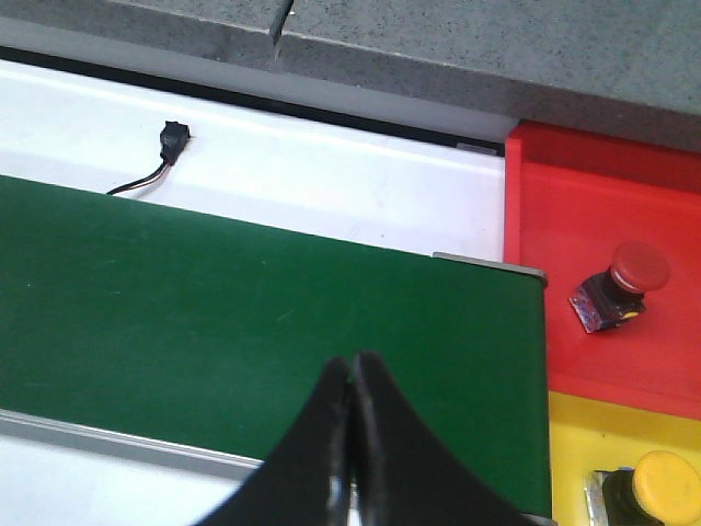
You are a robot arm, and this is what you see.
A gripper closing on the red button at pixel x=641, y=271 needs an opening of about 38 mm.
